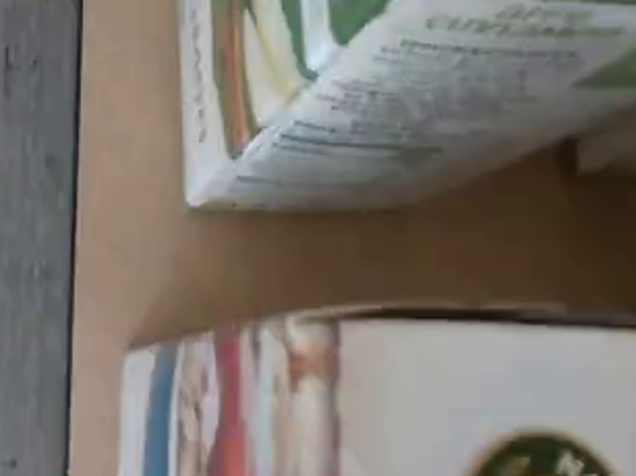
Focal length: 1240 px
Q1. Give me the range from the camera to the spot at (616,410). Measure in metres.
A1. 0.142 m

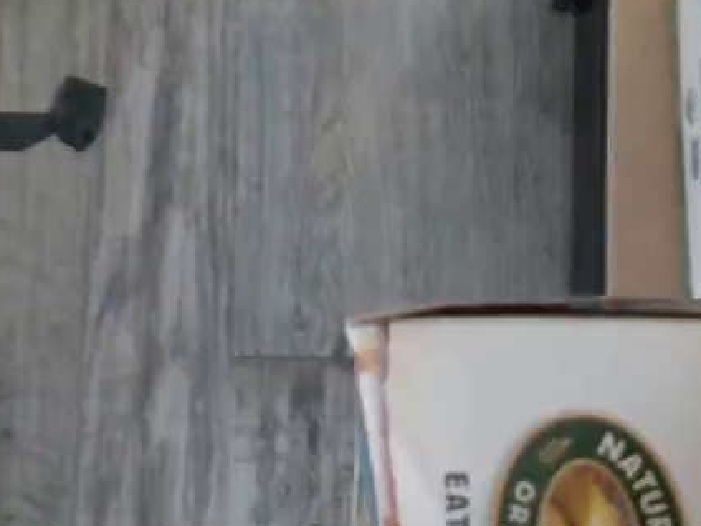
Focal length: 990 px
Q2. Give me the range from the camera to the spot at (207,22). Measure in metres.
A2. 0.486 m

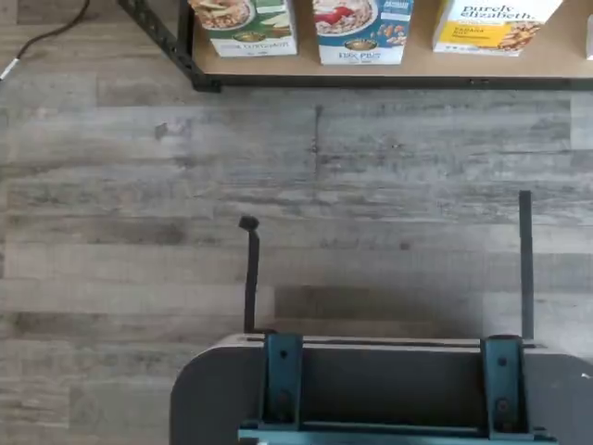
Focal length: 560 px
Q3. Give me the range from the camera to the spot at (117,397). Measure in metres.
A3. 0.992 m

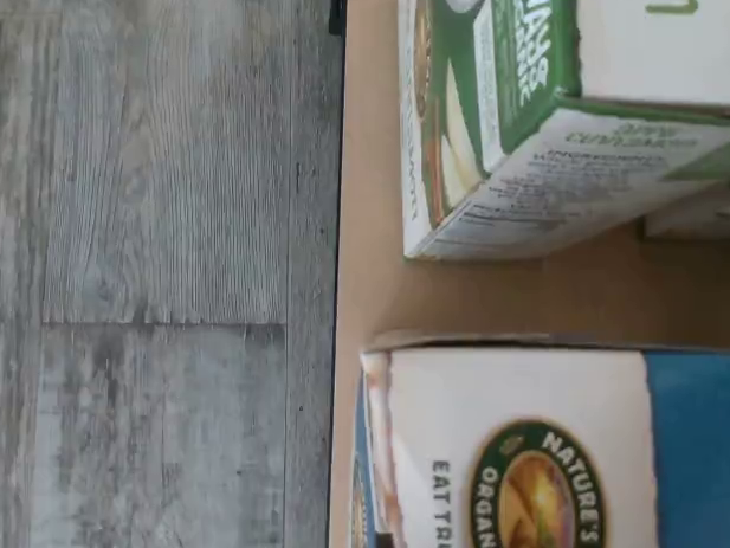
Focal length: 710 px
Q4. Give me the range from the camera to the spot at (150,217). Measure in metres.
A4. 0.401 m

